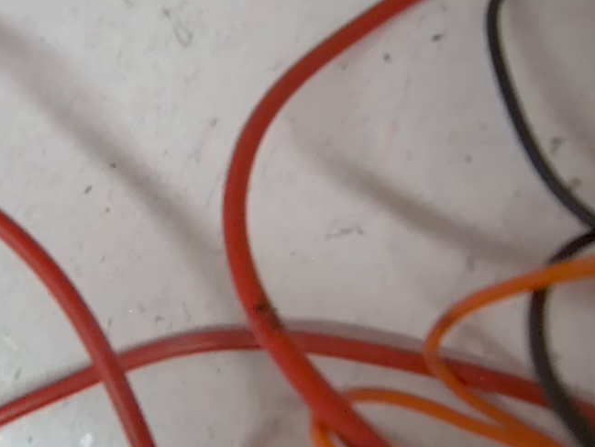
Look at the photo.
Give the depth of the spot at pixel column 230, row 20 relative to the camera. Roughly is fine. Tell me briefly. Maybe 11cm.
please estimate depth for the spot at pixel column 512, row 386
Roughly is fine. Tell me briefly. 10cm.
Depth estimate for the spot at pixel column 92, row 117, please. Roughly is fine. Tell me briefly. 11cm, roughly.
